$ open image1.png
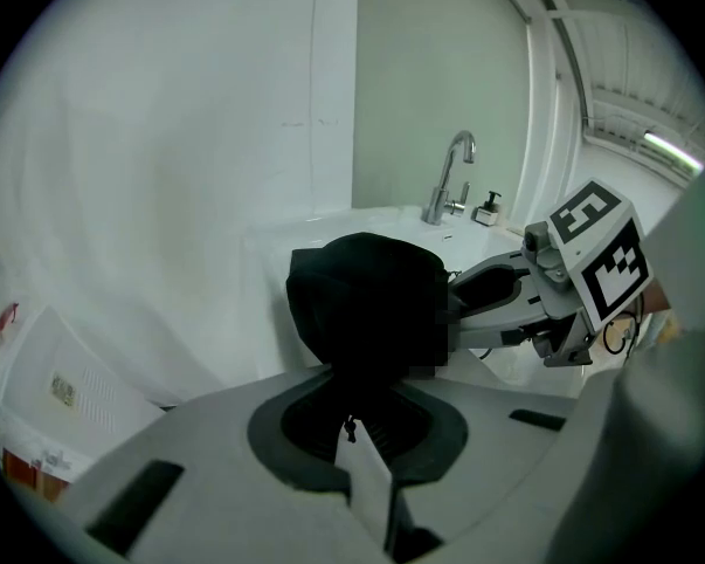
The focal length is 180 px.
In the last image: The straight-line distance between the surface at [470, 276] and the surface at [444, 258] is 34.9 cm.
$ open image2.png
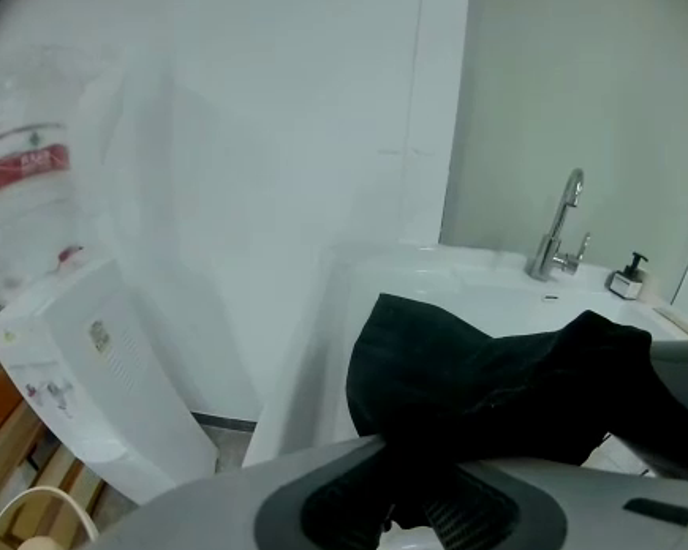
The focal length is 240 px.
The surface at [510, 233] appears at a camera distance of 60.0 cm.
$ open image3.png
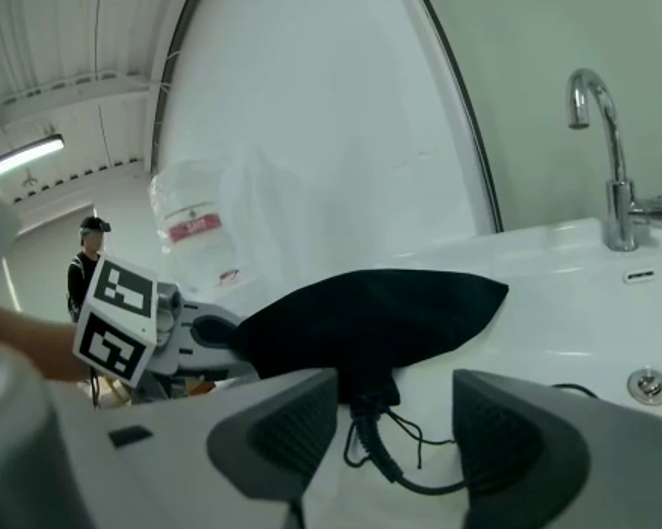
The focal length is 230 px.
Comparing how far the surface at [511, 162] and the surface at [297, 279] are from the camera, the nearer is the surface at [511, 162].
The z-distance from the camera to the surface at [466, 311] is 24.5 cm.
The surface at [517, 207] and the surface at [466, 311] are 36.4 cm apart.
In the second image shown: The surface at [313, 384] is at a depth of 21.2 cm.
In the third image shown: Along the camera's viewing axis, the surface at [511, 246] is 32.2 cm out.
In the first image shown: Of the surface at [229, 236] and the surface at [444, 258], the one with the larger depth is the surface at [444, 258].
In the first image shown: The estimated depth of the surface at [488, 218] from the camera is 57.4 cm.
